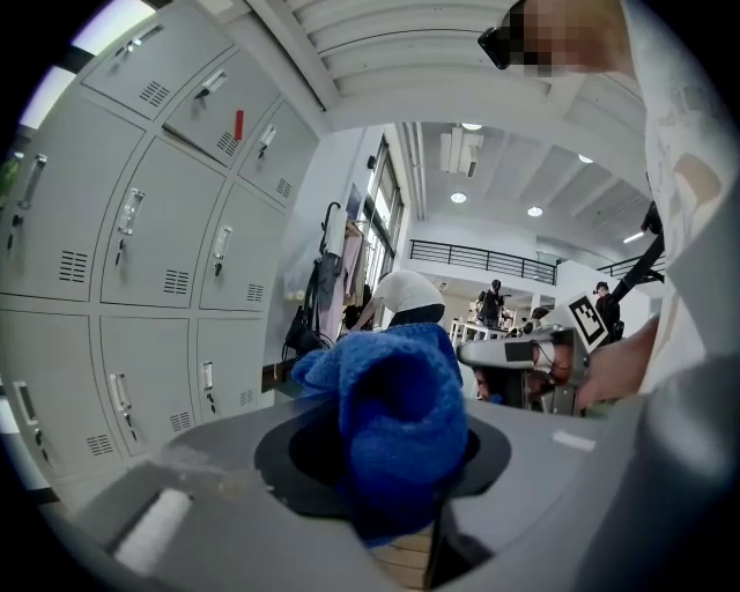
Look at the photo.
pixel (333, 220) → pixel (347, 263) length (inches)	14.3
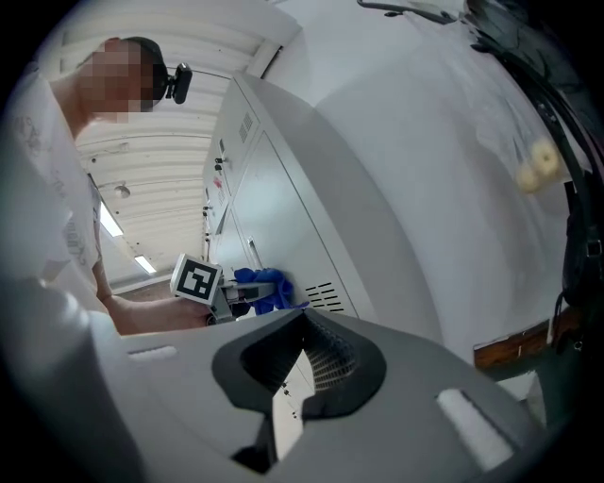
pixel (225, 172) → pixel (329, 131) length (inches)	16.1
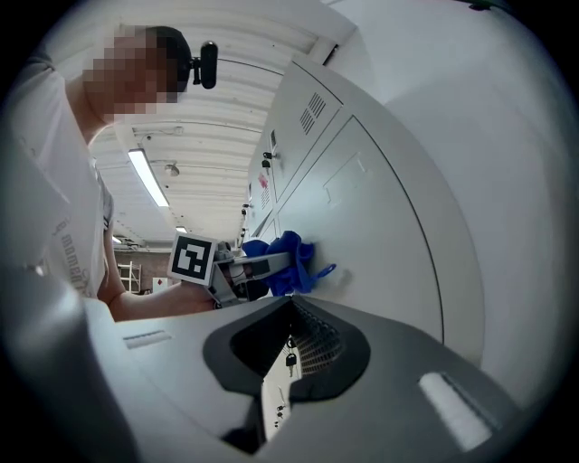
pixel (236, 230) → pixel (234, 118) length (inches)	129.1
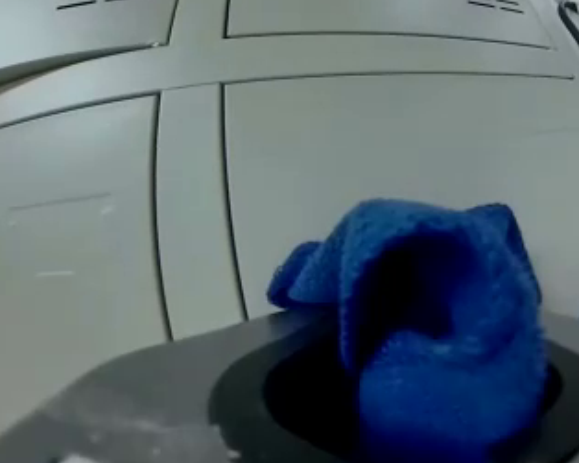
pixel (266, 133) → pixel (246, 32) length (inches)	2.5
